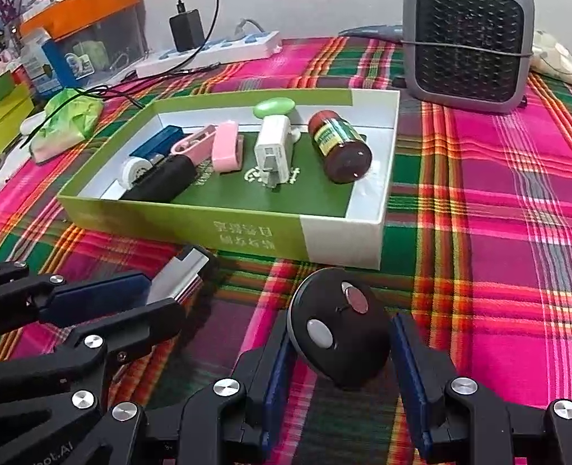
3D distance between pixel (475,394) and pixel (71,257): 26.8 cm.
far object pixel (71,257) vs pixel (253,283): Pixel (71,257).
Euclidean distance pixel (384,245) to pixel (294,348): 10.2 cm.
pixel (134,284) range from camera: 15.2 cm.
pixel (475,394) depth: 6.8 cm.
pixel (345,133)-pixel (294,348) closer to camera: Pixel (294,348).
